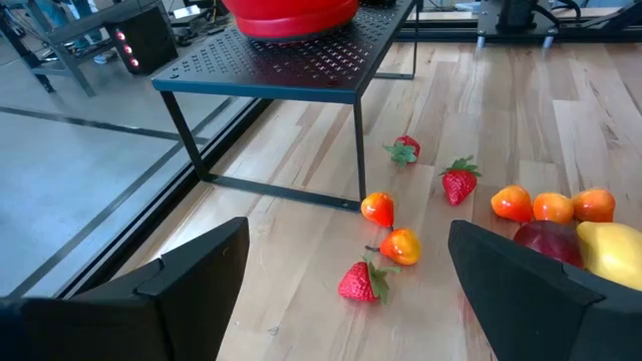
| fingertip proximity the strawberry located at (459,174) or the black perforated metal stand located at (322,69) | the black perforated metal stand |
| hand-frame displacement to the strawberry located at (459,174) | right: 0.126 m / down: 0.047 m / forward: 0.211 m |
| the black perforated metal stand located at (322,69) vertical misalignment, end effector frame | up: 0.052 m |
